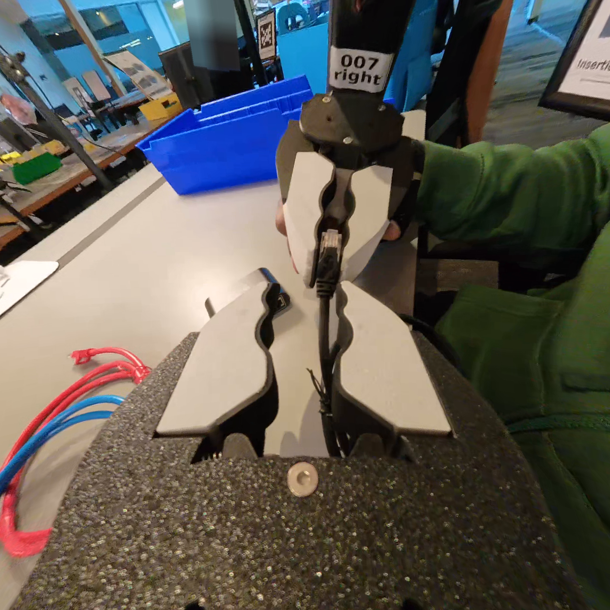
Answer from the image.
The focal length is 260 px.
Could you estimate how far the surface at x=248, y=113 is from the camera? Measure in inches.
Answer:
21.9
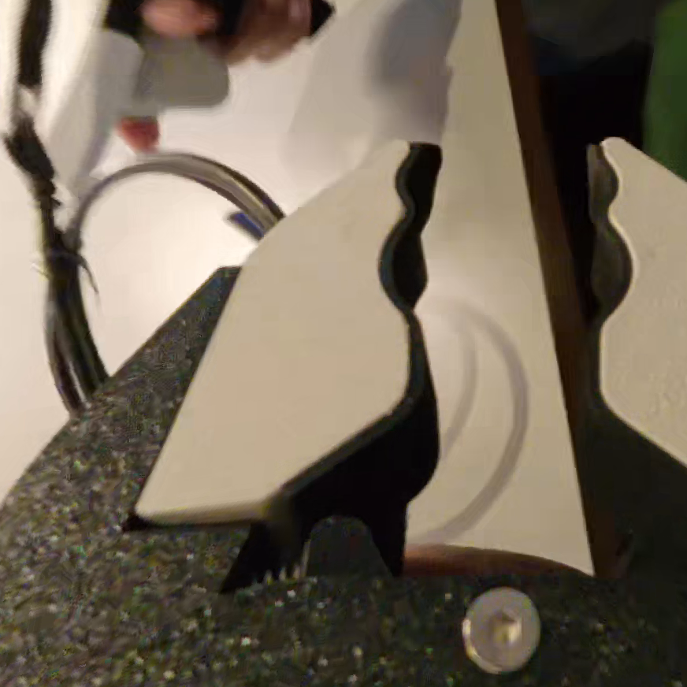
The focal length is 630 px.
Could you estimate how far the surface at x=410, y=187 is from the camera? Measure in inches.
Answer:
4.3
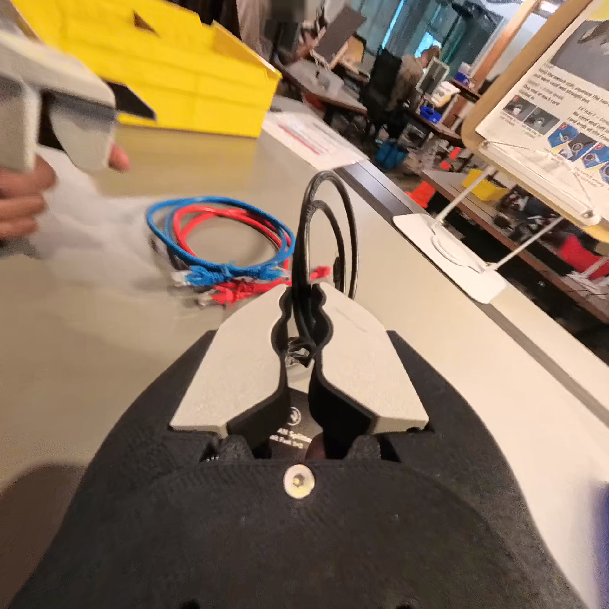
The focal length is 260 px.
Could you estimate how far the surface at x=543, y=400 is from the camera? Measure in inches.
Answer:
12.9
